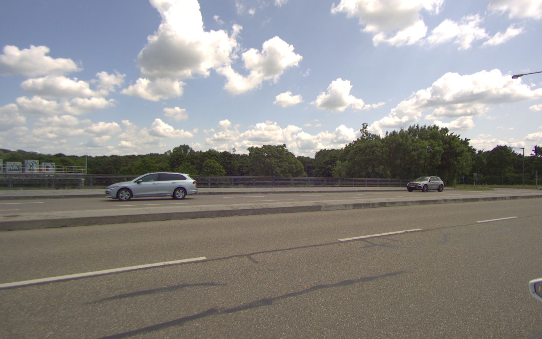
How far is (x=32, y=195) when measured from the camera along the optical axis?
607 inches

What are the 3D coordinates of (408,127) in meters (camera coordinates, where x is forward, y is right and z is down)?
(46.42, 22.56, -7.02)

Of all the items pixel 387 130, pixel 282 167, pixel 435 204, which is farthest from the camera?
pixel 282 167

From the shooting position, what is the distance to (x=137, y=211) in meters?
7.32

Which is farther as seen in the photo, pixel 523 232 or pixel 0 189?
pixel 0 189

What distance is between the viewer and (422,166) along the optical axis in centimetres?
4446

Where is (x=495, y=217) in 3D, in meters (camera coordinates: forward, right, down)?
(9.29, 7.43, 1.47)

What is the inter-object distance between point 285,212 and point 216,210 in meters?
2.17

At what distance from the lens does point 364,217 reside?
8.50 meters

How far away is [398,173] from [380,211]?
40.4 m

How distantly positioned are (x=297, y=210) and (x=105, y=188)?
1546cm

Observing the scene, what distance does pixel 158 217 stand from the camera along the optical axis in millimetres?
7410

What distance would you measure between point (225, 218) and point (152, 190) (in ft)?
28.1

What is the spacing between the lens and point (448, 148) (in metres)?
42.0

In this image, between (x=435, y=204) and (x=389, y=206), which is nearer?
(x=389, y=206)

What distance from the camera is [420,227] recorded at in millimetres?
7138

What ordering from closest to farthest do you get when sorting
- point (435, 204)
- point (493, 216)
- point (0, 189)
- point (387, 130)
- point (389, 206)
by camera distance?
point (493, 216) → point (389, 206) → point (435, 204) → point (0, 189) → point (387, 130)

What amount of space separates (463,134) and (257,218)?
9051cm

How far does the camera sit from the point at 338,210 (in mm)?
9750

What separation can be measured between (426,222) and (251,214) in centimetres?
499

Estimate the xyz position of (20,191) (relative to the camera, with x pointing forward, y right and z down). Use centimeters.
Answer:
(1576, -1432, 110)

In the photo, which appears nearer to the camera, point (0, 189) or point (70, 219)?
point (70, 219)

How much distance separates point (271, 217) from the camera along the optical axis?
26.0 feet
